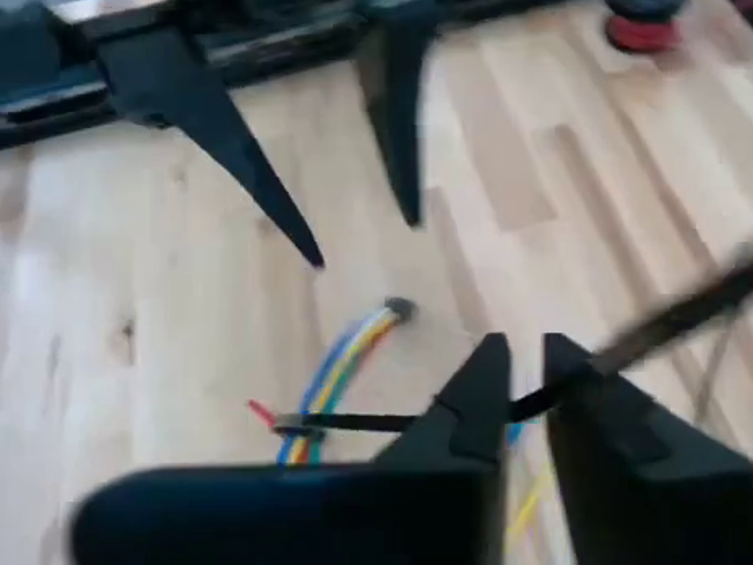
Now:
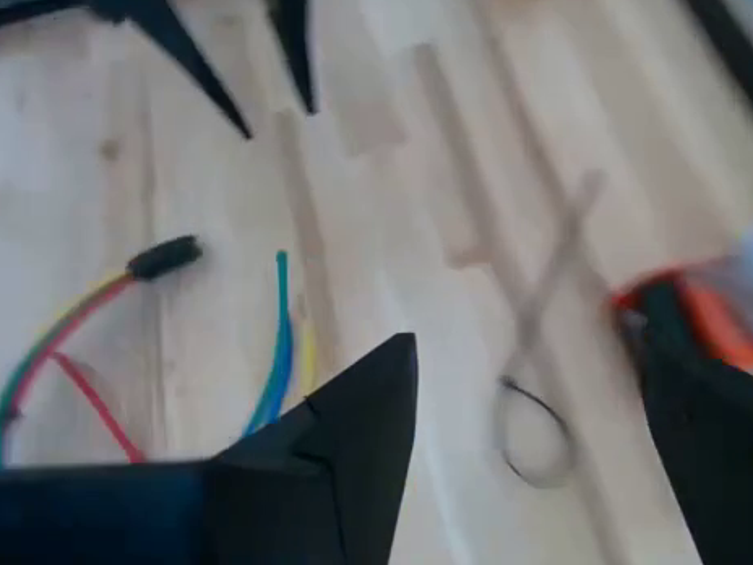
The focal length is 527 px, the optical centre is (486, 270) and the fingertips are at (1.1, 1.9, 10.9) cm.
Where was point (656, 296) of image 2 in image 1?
out of view
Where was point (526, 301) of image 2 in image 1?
[696, 379]
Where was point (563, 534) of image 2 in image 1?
out of view
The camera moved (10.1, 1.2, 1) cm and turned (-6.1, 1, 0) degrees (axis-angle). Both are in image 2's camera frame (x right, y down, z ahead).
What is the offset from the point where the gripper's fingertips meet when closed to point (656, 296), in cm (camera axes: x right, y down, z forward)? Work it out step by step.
In image 1: out of view, so can't triangulate
Depth by eye ≈ 28.1 cm
Right of the camera = (x - centre x) * depth / focal length = (656 - 486) * 28.1 / 527 = 9.1 cm
Down from the camera = (y - centre y) * depth / focal length = (296 - 270) * 28.1 / 527 = 1.4 cm
From the fingertips = (right, down, depth) - fingertips = (9.1, 1.4, 28.1) - (1.1, 1.9, 10.9) = (8.0, -0.5, 17.2) cm
Would closing now pinch that exact spot? no
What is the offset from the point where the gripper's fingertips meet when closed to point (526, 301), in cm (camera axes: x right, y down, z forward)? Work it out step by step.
In image 1: (696, 379)
Lens distortion: small
Without the rotation = (696, 379) rotated by (6.1, -1, 0) degrees = (682, 321)
Disparity in x = 682 - 526 = 156 px
Pixels from centre = 682 - 486 = 196 px
Depth = (focal length * move right - pixels from centre * move ahead) / disparity = (527 * 10.1 - 196 * 1) / 156 = (5322.7 - 196) / 156 = 5126.7 / 156 = 32.9 cm
Right of the camera = (x - centre x) * depth / focal length = (526 - 486) * 32.9 / 527 = 2.5 cm
Down from the camera = (y - centre y) * depth / focal length = (301 - 270) * 32.9 / 527 = 1.9 cm
From the fingertips = (right, down, depth) - fingertips = (2.5, 1.9, 32.9) - (1.1, 1.9, 10.9) = (1.4, 0.0, 22.0) cm
Would closing now pinch that exact spot? no
